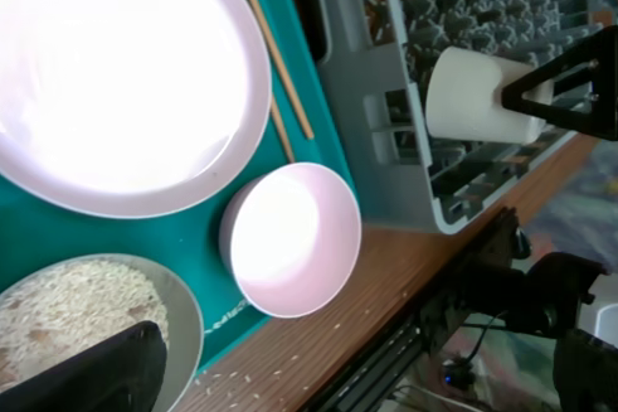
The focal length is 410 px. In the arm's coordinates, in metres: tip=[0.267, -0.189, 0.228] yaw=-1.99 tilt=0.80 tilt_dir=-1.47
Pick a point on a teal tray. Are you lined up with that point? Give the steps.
Teal tray: pixel (20, 233)
Where the gripper would land if lowered straight down: (122, 223)
Gap right in the image ≈ -0.052 m
Gap up in the image ≈ 0.000 m
Image right, in the arm's axes = (cos(yaw), sin(yaw)) = (cos(-1.99), sin(-1.99)) = (-0.407, -0.913)
Image up, in the arm's axes = (-sin(yaw), cos(yaw)) = (0.913, -0.407)
Move = gap right × image right + gap up × image up = -0.052 × (-0.407, -0.913) + 0.000 × (0.913, -0.407) = (0.021, 0.047) m
Goal = tip + move = (0.267, -0.189) + (0.021, 0.047) = (0.288, -0.142) m
Length of the move = √(0.021² + 0.047²) = 0.051 m
Lined up (within 0.02 m)? 0.051 ≥ 0.02, so no
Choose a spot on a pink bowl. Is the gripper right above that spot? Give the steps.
Pink bowl: pixel (291, 228)
Where the gripper would land if lowered straight down: (122, 223)
Gap right in the image ≈ 0.129 m
Gap up in the image ≈ -0.015 m
Image right, in the arm's axes = (cos(yaw), sin(yaw)) = (cos(-1.99), sin(-1.99)) = (-0.407, -0.913)
Image up, in the arm's axes = (-sin(yaw), cos(yaw)) = (0.913, -0.407)
Move = gap right × image right + gap up × image up = 0.129 × (-0.407, -0.913) + (-0.015) × (0.913, -0.407) = (-0.066, -0.112) m
Goal = tip + move = (0.267, -0.189) + (-0.066, -0.112) = (0.201, -0.301) m
Length of the move = √((-0.066)² + (-0.112)²) = 0.130 m
Lined up (within 0.02 m)? 0.130 ≥ 0.02, so no
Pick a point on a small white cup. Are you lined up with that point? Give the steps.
Small white cup: pixel (467, 115)
Where the gripper would land if lowered straight down: (122, 223)
Gap right in the image ≈ 0.213 m
Gap up in the image ≈ 0.081 m
Image right, in the arm's axes = (cos(yaw), sin(yaw)) = (cos(-1.99), sin(-1.99)) = (-0.407, -0.913)
Image up, in the arm's axes = (-sin(yaw), cos(yaw)) = (0.913, -0.407)
Move = gap right × image right + gap up × image up = 0.213 × (-0.407, -0.913) + 0.081 × (0.913, -0.407) = (-0.013, -0.227) m
Goal = tip + move = (0.267, -0.189) + (-0.013, -0.227) = (0.254, -0.416) m
Length of the move = √((-0.013)² + (-0.227)²) = 0.227 m
Lined up (within 0.02 m)? 0.227 ≥ 0.02, so no
